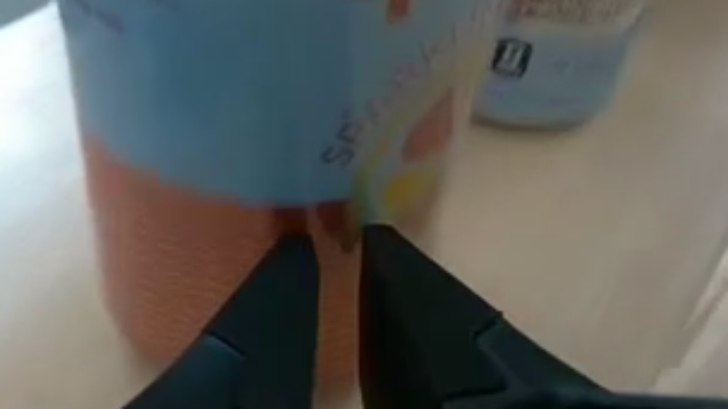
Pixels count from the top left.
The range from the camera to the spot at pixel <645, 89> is 23.3 cm.
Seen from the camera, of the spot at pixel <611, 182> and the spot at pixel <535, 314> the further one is the spot at pixel <611, 182>.
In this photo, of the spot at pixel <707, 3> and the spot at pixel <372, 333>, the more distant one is the spot at pixel <707, 3>.
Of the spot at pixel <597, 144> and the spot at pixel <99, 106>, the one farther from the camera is the spot at pixel <597, 144>.
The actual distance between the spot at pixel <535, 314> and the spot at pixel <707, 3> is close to 15.5 cm.
